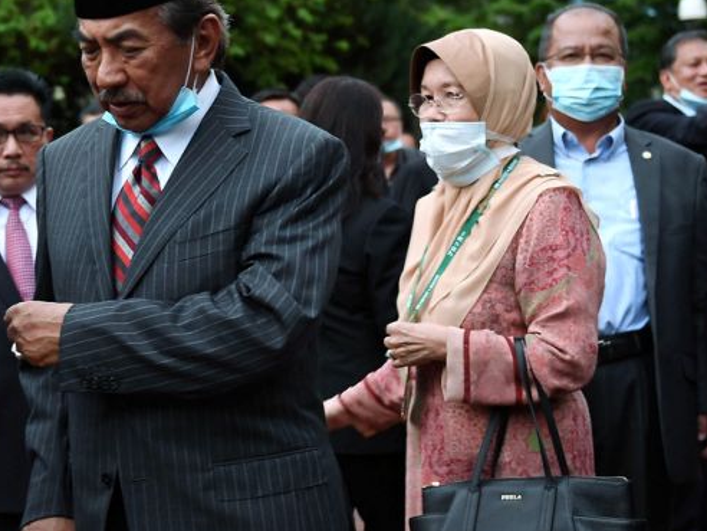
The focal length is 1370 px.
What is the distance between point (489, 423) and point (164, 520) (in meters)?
1.03

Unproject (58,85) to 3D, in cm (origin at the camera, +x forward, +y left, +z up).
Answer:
(1937, 423, 258)

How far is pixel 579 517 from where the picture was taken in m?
3.09

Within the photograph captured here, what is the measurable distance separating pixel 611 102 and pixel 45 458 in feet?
7.58

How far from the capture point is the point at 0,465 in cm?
414

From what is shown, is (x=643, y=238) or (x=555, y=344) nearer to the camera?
(x=555, y=344)

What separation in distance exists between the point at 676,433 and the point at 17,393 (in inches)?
79.7

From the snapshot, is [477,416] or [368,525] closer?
[477,416]

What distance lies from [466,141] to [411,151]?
3.19 meters

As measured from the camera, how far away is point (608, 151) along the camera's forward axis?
446 cm

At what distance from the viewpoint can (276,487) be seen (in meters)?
2.70

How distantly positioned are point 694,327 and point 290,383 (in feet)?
6.41

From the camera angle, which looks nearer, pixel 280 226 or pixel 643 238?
pixel 280 226

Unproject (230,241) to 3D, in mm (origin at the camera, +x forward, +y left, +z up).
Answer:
(2705, 244, 49)

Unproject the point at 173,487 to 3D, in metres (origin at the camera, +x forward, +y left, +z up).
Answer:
(2.67, 0.36, -0.44)

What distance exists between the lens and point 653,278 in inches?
166

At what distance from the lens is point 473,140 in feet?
11.8

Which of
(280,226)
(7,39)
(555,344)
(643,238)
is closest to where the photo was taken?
(280,226)

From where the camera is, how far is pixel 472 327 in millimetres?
3448

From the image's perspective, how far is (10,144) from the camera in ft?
14.9

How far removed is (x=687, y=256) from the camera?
4298mm

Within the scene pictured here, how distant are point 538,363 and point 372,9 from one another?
1812cm

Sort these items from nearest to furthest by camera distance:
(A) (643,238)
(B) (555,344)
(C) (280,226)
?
1. (C) (280,226)
2. (B) (555,344)
3. (A) (643,238)
